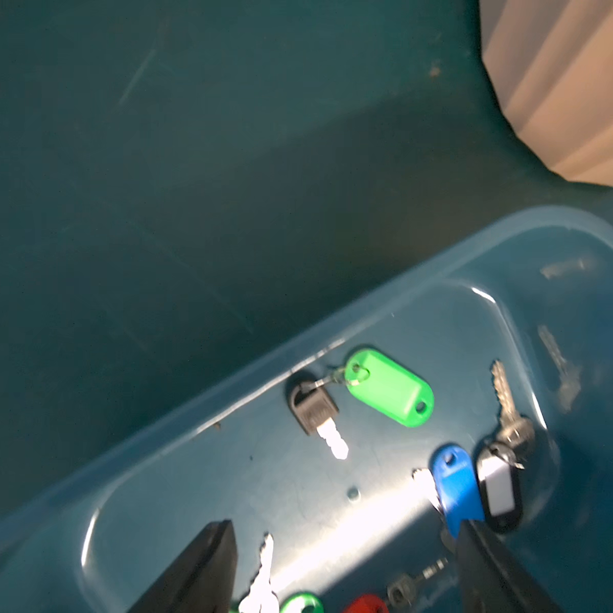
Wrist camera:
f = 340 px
[INFO] axial distance tip to the black-tagged key at pixel <496, 467>: 7cm
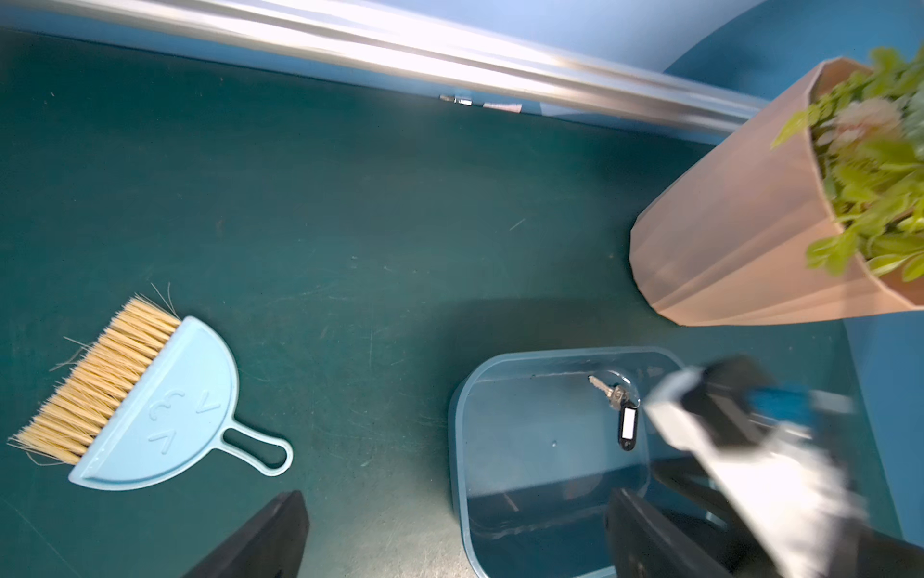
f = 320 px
[INFO] axial distance tip to the light blue dustpan: 11cm
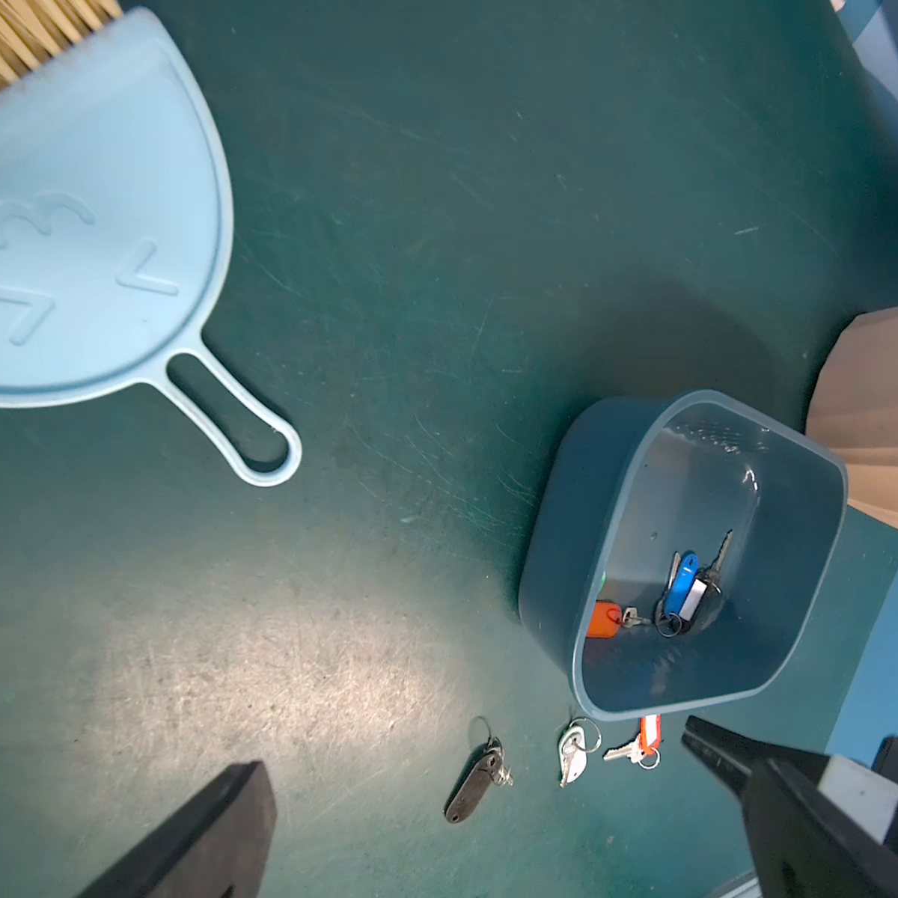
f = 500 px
[INFO] axial distance tip to the pale blue dustpan: 9cm
